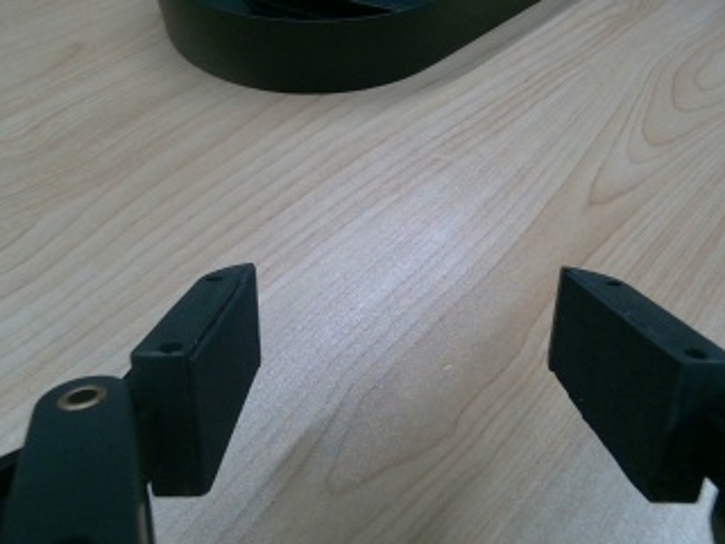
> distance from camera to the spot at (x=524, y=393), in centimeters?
Around 13.0 cm.
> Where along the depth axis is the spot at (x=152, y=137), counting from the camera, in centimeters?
Around 18.9 cm.
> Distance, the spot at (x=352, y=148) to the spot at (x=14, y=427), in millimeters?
Around 137 mm.
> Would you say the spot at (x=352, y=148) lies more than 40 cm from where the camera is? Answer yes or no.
No.
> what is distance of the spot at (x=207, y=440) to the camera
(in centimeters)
Around 7.3 cm.
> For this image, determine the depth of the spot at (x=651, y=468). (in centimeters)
Around 7.2 cm.
